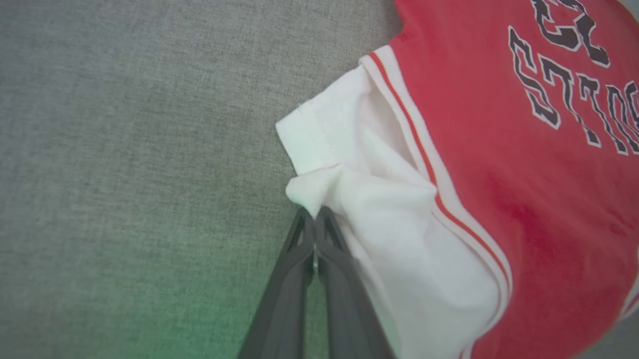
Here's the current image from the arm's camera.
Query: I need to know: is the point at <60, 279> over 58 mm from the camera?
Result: Yes.
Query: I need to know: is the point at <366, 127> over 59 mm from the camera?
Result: Yes.
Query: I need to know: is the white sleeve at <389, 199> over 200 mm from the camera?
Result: No.
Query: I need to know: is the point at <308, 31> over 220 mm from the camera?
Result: No.
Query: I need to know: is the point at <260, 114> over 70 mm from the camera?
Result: Yes.
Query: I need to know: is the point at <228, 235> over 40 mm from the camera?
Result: Yes.
